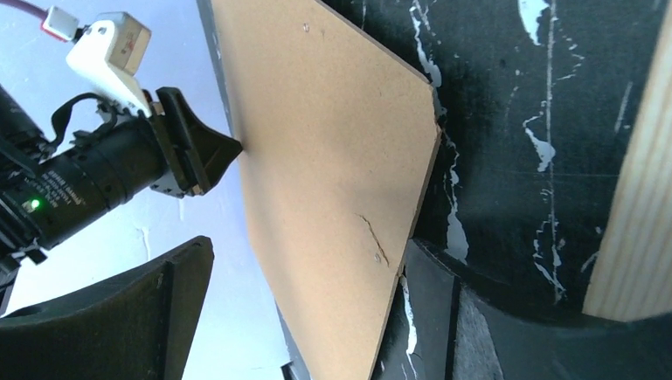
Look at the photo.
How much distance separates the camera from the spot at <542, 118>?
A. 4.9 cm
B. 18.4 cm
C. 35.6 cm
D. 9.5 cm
D. 9.5 cm
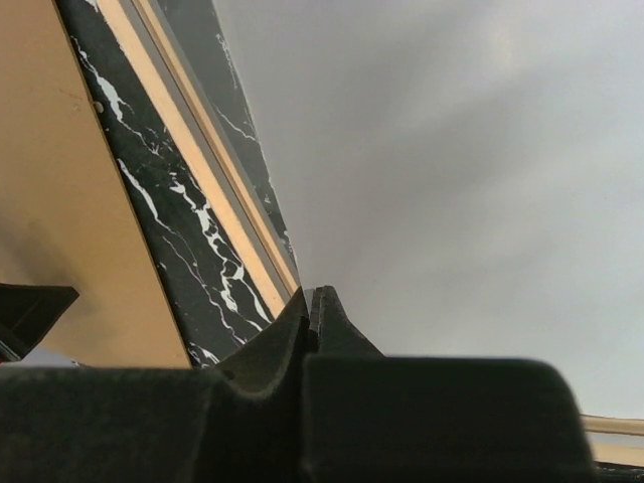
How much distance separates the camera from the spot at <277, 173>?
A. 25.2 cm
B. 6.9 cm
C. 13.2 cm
A. 25.2 cm
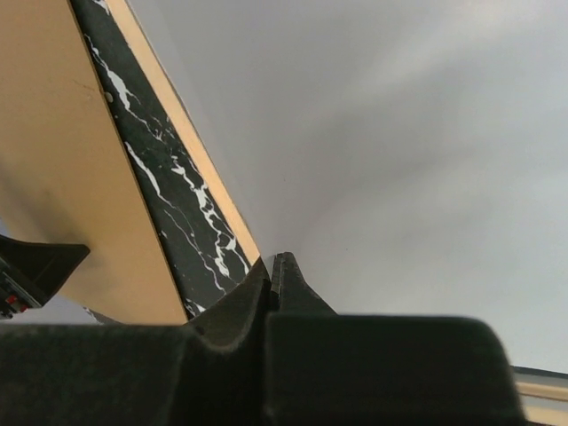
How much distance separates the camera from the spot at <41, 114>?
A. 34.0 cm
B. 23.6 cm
A. 34.0 cm
